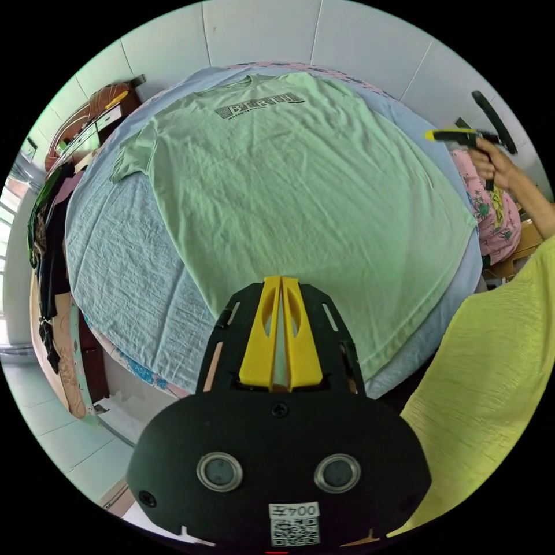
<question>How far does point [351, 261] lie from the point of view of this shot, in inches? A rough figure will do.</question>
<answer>approx. 12 in</answer>
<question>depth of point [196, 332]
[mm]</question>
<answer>approx. 273 mm</answer>
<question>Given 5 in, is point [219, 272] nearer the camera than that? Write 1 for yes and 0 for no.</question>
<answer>0</answer>
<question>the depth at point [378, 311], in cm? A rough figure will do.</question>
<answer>approx. 29 cm</answer>
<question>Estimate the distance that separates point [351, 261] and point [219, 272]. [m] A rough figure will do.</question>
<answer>approx. 0.25 m</answer>
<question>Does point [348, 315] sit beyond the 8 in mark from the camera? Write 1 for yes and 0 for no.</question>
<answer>1</answer>
